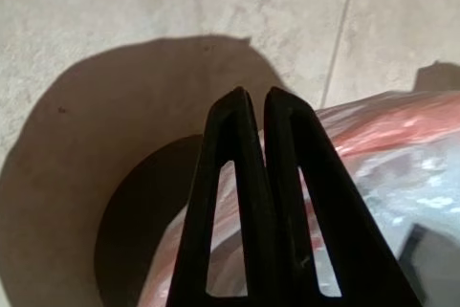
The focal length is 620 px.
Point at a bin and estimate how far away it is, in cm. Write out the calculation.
Position in the image: (127, 245)
Opposite edges: (102, 305), (173, 141)
Size in pixels = sqrt((173 - 102)**2 + (305 - 141)**2) = 179 px
True size ~ 14.6 cm
Depth = focal length * true size / size in pixels = 620 * 14.6 / 179 = 50.6 cm
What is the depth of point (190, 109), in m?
0.52
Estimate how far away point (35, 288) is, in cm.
48.6
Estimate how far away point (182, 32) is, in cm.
50.9
